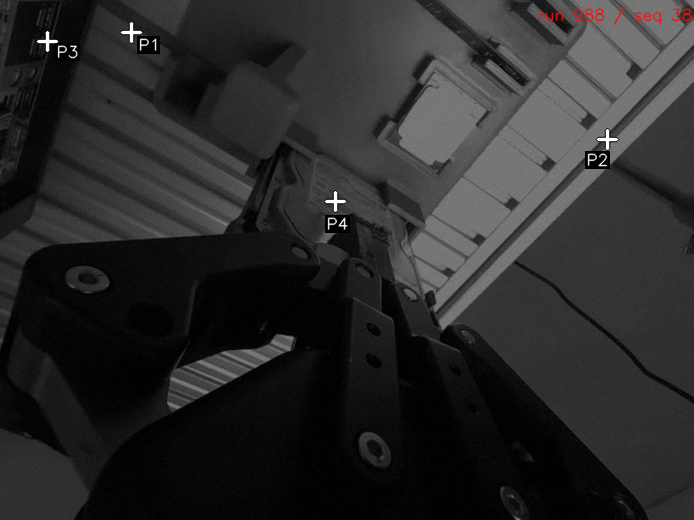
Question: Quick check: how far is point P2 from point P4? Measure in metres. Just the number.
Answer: 0.224

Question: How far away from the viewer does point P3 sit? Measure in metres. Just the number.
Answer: 0.257

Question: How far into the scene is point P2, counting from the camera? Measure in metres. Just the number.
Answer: 0.321

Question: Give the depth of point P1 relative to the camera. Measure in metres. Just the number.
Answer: 0.275

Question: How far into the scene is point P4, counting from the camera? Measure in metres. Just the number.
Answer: 0.249

